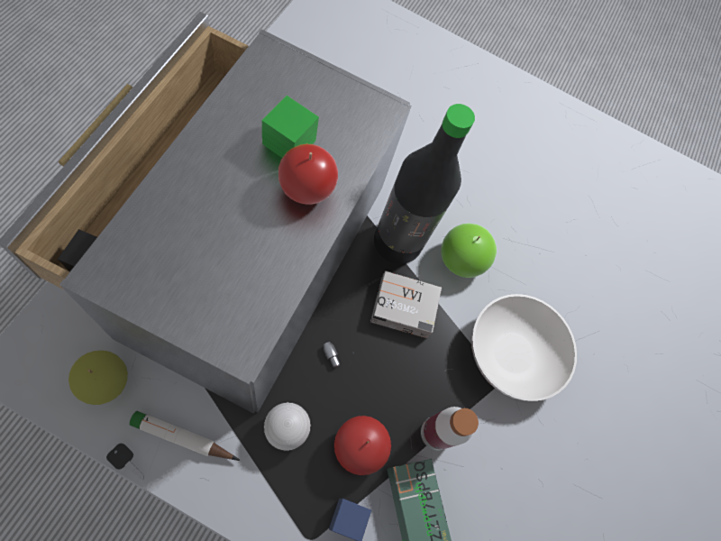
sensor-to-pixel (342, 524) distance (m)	0.651
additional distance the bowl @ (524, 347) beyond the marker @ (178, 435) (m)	0.127
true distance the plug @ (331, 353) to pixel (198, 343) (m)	0.241
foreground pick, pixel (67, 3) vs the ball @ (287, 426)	ball @ (287, 426)
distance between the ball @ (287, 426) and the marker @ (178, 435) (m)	0.135
